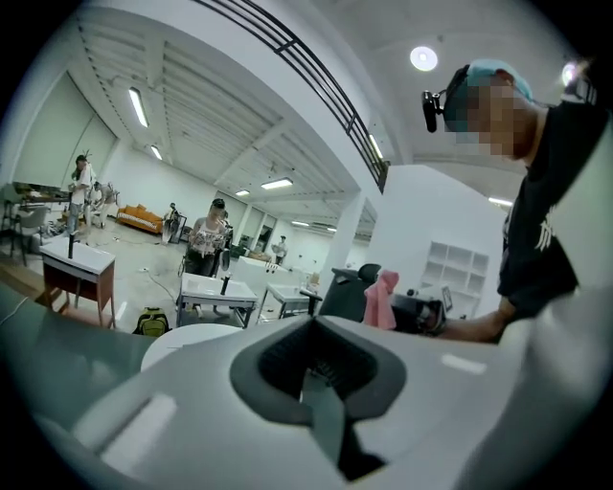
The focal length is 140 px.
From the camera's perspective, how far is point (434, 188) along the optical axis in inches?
91.36

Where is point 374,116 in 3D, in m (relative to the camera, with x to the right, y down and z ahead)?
(1.719, -3.474, 2.967)

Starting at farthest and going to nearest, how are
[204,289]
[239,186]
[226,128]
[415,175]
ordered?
[239,186] → [415,175] → [226,128] → [204,289]

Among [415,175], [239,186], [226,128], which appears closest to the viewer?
[226,128]

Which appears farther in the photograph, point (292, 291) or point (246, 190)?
point (246, 190)

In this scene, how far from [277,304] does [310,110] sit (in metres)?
3.677

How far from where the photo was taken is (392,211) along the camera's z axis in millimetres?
2808

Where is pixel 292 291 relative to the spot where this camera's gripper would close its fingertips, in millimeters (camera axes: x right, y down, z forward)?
(-290, 693, 2059)

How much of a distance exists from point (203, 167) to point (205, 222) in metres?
4.021

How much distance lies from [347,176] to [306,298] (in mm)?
2018

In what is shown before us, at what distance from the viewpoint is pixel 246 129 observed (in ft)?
6.462

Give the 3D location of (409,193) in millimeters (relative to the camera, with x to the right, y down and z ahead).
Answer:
(2117, -1073, 2653)

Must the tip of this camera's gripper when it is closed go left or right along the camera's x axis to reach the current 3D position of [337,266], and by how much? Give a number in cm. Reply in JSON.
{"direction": "right", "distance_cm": 43.8}

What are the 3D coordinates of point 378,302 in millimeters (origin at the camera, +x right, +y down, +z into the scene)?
(110, 96, 210)

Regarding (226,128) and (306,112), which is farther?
(226,128)

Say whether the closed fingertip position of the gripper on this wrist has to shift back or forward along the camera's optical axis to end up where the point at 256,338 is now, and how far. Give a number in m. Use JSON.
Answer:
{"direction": "back", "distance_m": 0.044}

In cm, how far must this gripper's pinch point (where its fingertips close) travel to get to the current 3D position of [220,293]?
147.5

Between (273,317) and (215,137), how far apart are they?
393.1 cm

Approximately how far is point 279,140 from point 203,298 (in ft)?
8.260

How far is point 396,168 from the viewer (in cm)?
303.8

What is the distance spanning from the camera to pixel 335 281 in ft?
5.688

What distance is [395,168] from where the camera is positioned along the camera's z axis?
3.055m

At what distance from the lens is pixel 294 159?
2.588 meters

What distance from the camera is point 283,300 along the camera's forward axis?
1.764 metres

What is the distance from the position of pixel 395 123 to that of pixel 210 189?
689.7cm

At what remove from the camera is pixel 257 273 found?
4.015 metres

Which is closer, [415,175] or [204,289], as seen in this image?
[204,289]
